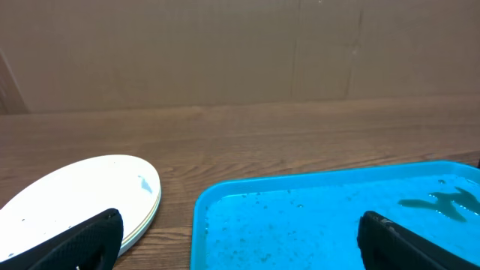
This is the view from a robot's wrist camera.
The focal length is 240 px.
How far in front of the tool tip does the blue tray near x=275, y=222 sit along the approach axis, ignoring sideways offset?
14.5 centimetres
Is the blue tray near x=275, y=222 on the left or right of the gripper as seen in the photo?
right
